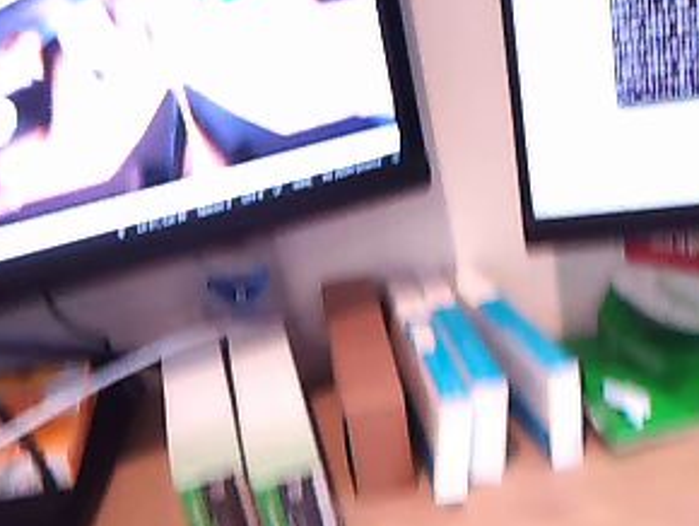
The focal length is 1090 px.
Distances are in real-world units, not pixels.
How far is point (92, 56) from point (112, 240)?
83 mm

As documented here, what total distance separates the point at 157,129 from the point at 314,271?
6.06 inches

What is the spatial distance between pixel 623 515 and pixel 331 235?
0.240 meters

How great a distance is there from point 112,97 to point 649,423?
294mm

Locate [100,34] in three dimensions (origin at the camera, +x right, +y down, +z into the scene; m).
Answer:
(-0.108, -0.098, 0.494)

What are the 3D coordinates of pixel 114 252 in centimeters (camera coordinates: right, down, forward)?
(-11.1, -0.5, 52.6)

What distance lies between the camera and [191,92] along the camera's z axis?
51.3cm

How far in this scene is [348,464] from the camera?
55.3 centimetres

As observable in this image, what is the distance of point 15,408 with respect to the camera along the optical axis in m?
0.585

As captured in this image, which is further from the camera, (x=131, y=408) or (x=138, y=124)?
(x=131, y=408)

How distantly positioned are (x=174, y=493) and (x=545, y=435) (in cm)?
19.3

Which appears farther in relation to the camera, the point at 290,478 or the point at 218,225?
the point at 218,225

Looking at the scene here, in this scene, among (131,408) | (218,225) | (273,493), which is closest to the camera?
(273,493)

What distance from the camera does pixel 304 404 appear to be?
0.531 m

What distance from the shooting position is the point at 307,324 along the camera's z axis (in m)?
0.648

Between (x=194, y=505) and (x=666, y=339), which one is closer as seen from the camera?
(x=194, y=505)

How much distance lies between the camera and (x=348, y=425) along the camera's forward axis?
512 mm

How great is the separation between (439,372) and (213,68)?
0.176 meters

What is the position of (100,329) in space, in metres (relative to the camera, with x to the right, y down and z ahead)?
(-0.146, 0.039, 0.647)

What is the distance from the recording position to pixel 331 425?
23.29 inches

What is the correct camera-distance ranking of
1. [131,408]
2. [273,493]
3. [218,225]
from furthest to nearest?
[131,408]
[218,225]
[273,493]

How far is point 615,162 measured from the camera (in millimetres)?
475

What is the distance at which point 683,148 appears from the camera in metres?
0.465
